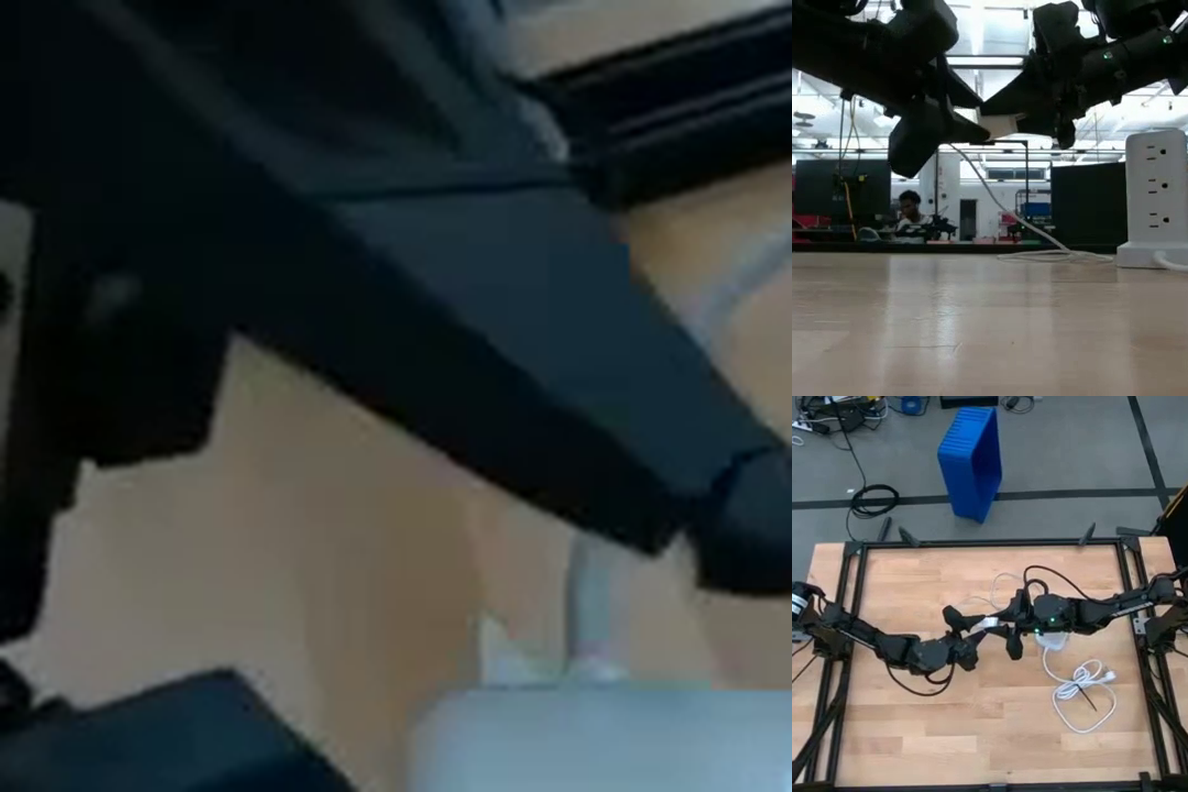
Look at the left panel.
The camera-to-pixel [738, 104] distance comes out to 52.8 centimetres.
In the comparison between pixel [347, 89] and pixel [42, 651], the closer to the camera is pixel [347, 89].
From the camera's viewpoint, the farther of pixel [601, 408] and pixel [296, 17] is pixel [296, 17].
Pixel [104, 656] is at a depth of 40.5 centimetres.
